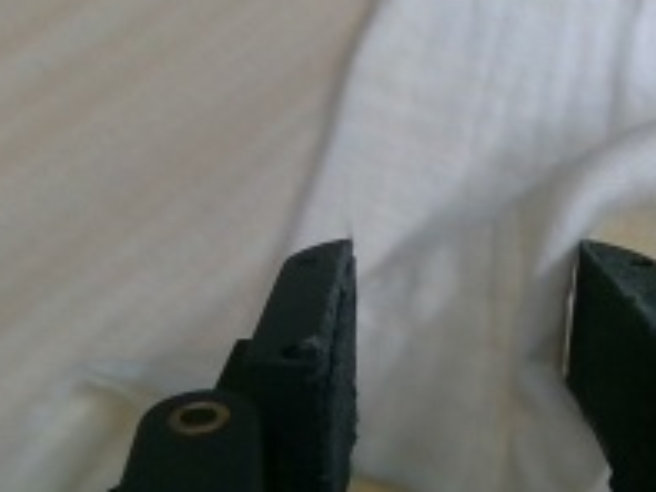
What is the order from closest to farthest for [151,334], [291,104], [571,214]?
[571,214], [151,334], [291,104]

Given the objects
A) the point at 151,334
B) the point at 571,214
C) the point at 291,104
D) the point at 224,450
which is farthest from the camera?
the point at 291,104

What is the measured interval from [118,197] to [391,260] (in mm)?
59

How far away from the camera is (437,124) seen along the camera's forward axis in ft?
0.536

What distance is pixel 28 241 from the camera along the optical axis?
151 millimetres

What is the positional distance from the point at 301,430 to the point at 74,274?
3.48 inches

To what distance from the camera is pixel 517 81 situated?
16.5 centimetres

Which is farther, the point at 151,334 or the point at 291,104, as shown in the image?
the point at 291,104

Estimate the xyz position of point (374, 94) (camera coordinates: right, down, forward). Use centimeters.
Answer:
(1.1, -3.5, 16.7)

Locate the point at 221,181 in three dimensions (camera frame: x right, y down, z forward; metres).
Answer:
(-0.022, -0.014, 0.157)

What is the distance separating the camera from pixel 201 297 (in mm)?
147

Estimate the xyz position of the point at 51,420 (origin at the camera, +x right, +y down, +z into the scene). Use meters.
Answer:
(-0.050, 0.032, 0.137)

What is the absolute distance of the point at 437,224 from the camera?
15.0cm

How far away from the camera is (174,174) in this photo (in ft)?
0.518

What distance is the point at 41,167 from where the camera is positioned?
15.7 centimetres

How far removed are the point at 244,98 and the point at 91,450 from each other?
81 mm

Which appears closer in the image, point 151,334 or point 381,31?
point 151,334

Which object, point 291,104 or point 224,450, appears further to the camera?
point 291,104

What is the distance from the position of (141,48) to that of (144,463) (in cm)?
12.7

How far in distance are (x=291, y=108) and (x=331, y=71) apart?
0.046 feet

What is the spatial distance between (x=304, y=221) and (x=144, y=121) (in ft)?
0.138

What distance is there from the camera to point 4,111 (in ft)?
0.533

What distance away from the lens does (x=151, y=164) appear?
0.159 meters
